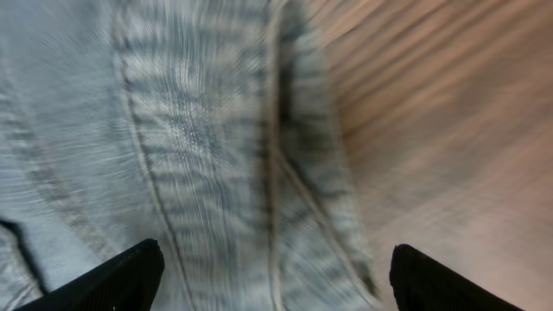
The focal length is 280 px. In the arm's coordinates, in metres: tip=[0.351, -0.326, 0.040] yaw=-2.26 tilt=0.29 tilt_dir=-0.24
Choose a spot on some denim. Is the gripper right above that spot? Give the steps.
Denim: pixel (169, 142)
Going straight down, the gripper lands at: (287, 204)
Offset right in the picture ≈ -0.061 m
Offset up in the picture ≈ 0.030 m
Picture right, in the arm's axes = (cos(yaw), sin(yaw)) = (cos(-2.26), sin(-2.26)) = (-0.636, -0.772)
Picture up, in the arm's axes = (-sin(yaw), cos(yaw)) = (0.772, -0.636)
Move = offset right · picture right + offset up · picture up = -0.061 · (-0.636, -0.772) + 0.030 · (0.772, -0.636) = (0.062, 0.028) m
Target = tip + move = (0.351, -0.326) + (0.062, 0.028) = (0.413, -0.298) m
Distance to move = √(0.062² + 0.028²) = 0.068 m
Lined up (within 0.02 m)? 0.068 ≥ 0.02, so no
